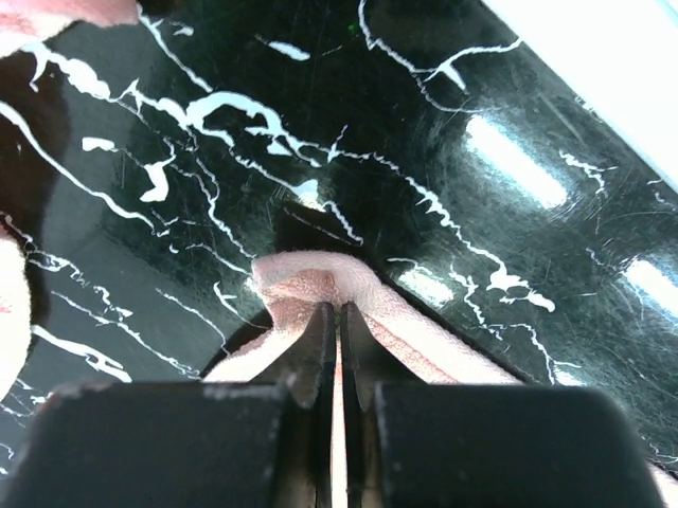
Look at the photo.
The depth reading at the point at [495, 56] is ten centimetres.
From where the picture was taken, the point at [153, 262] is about fifteen centimetres away.
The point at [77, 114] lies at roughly twelve centimetres from the camera.
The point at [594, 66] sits ten centimetres from the camera.
